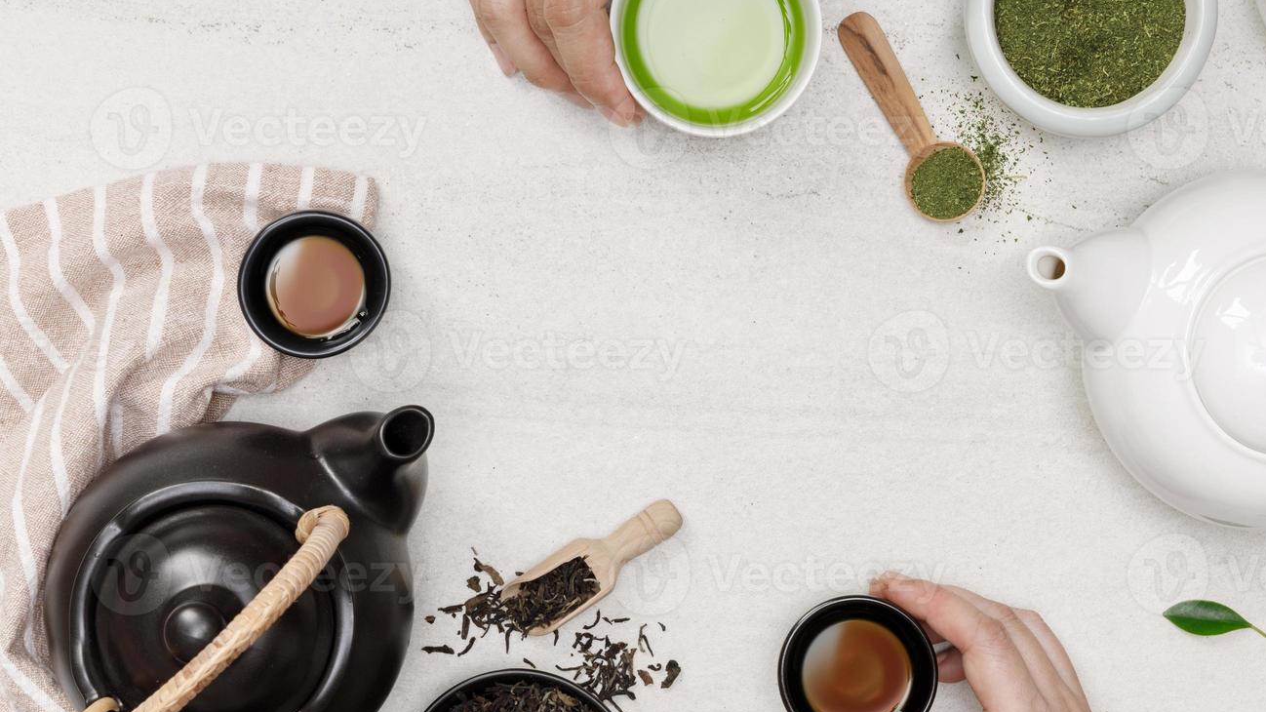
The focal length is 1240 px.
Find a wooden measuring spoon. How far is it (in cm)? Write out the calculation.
Position in the image: (896, 99)
Edges: (849, 17), (964, 218)
Span in the image = √((964 - 849)² + (218 - 17)²) = 232 px
Actual span ≈ 9.5 cm
Distance = focal length · actual span / span in the image = 1240 · 9.5 / 232 = 50.8 cm
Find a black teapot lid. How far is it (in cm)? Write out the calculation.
Position in the image: (194, 603)
Edges: (97, 539), (329, 692)
Span in the image = √((329 - 97)² + (692 - 539)²) = 278 px
Actual span ≈ 9.1 cm
Distance = focal length · actual span / span in the image = 1240 · 9.1 / 278 = 40.6 cm
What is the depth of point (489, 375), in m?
0.51
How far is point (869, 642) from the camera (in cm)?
50.7
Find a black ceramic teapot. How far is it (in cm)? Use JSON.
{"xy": [243, 587], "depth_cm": 40.2}
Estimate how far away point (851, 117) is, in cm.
51.6
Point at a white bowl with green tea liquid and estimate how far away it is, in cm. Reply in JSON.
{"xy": [716, 26], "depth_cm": 49.1}
